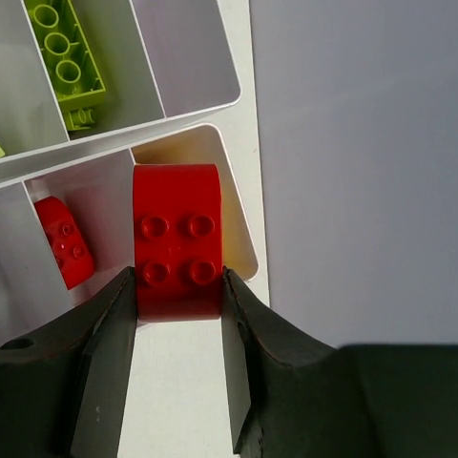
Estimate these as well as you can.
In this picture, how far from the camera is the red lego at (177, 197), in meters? Around 0.134 m.
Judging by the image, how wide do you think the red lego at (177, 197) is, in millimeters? 31 mm wide.
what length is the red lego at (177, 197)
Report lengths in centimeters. Around 5.7 cm, longest side.
